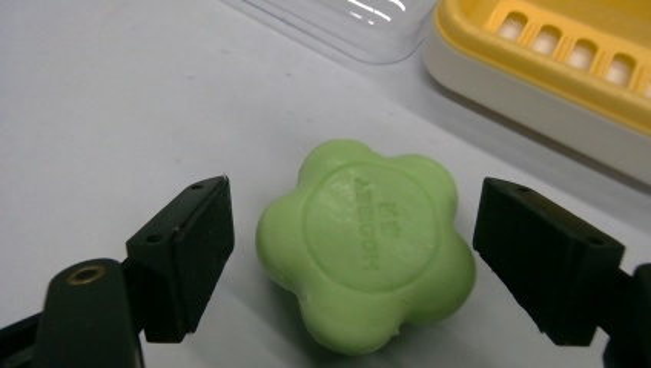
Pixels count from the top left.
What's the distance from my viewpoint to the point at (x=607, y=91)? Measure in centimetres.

11.4

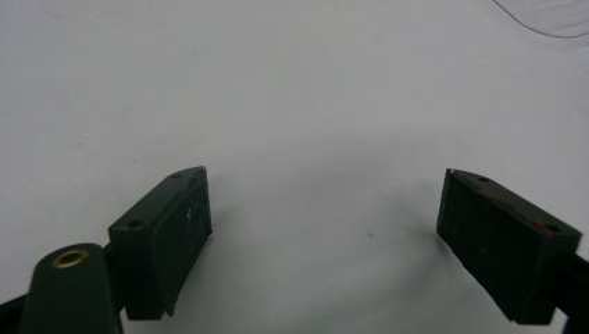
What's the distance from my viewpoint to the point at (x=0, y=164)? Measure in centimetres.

12.6

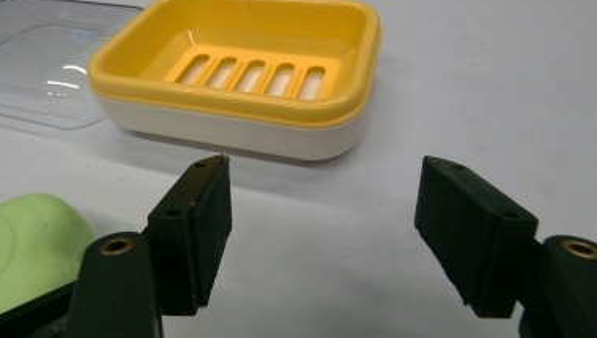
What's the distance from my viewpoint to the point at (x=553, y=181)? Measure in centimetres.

14.9

